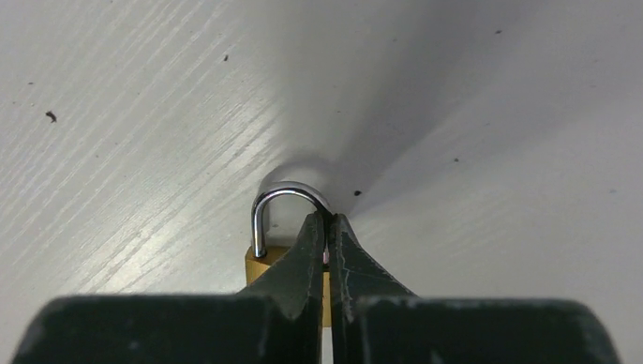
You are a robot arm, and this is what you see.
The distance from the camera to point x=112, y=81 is 13.1 centimetres.
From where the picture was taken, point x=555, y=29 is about 11.8 centimetres away.
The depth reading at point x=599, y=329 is 3.3 centimetres.
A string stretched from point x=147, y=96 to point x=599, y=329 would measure 13.5 centimetres.
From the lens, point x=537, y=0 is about 11.4 centimetres away.
